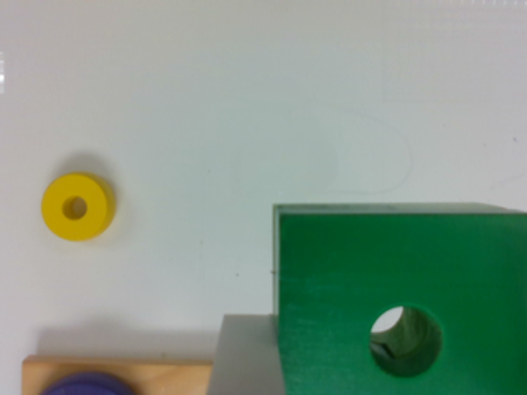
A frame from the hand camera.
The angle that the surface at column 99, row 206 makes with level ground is 12°.
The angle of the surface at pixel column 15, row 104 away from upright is 90°.
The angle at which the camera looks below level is 89°.
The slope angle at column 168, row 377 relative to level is 1°.
